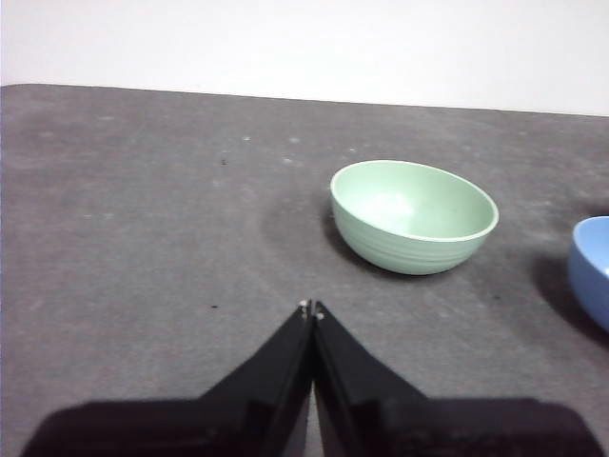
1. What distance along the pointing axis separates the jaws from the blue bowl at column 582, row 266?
164mm
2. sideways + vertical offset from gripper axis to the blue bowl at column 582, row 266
192mm right, 60mm down
